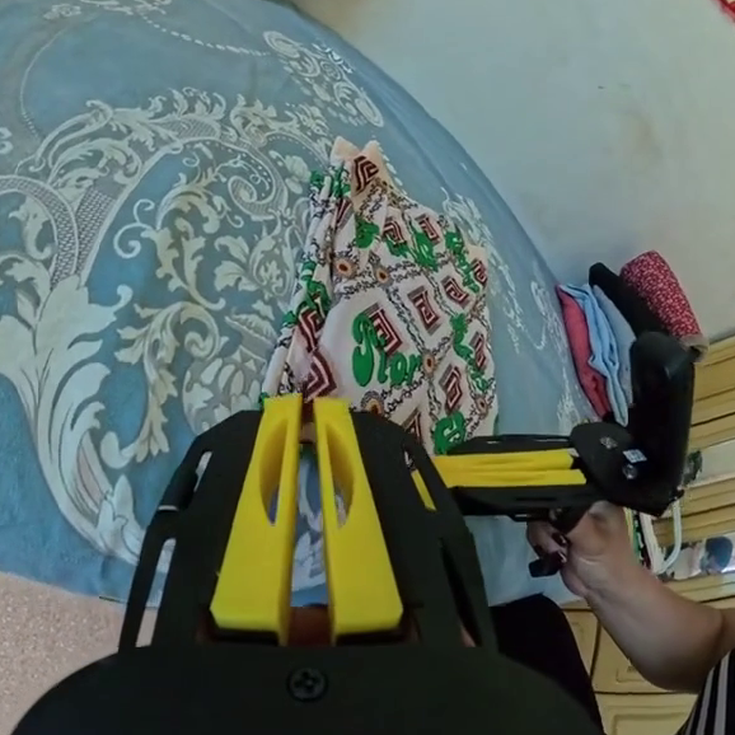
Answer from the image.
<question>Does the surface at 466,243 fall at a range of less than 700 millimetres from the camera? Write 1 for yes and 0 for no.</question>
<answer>1</answer>
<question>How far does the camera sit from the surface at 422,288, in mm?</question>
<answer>347 millimetres</answer>
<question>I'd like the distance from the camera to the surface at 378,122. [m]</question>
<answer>0.503 metres</answer>
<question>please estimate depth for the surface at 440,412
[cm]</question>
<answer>30.3 centimetres</answer>
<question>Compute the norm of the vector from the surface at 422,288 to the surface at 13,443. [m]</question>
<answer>0.336 metres</answer>
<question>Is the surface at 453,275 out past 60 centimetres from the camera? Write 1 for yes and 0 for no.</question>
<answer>0</answer>
